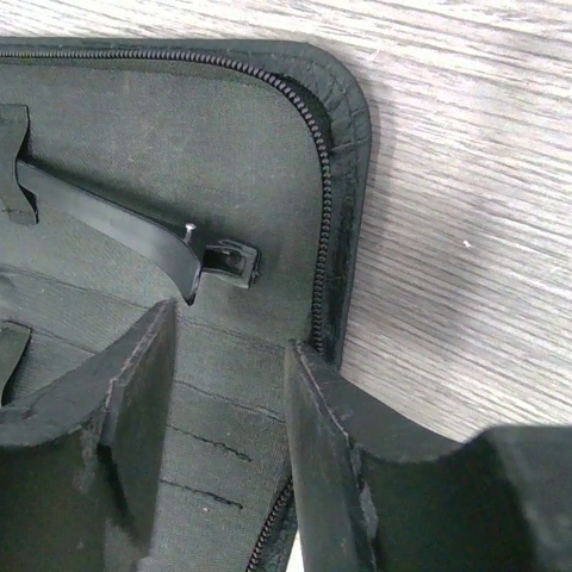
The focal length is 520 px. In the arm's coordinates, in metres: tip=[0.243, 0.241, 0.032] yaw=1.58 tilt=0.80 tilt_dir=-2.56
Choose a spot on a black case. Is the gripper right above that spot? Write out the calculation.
Black case: pixel (204, 131)
Going straight down, the gripper lands at: (252, 331)
Error right in the picture: about -0.015 m
Error up in the picture: about 0.060 m
Picture right, in the arm's axes = (cos(yaw), sin(yaw)) = (cos(1.58), sin(1.58)) = (-0.009, 1.000)
Picture up, in the arm's axes = (-sin(yaw), cos(yaw)) = (-1.000, -0.009)
Move = error right * picture right + error up * picture up = -0.015 * (-0.009, 1.000) + 0.060 * (-1.000, -0.009) = (-0.060, -0.016) m
Target = tip + move = (0.243, 0.241) + (-0.060, -0.016) = (0.183, 0.225) m
Length of the move = sqrt((-0.060)^2 + (-0.016)^2) = 0.062 m
Lined up (within 0.02 m)? 0.062 >= 0.02, so no
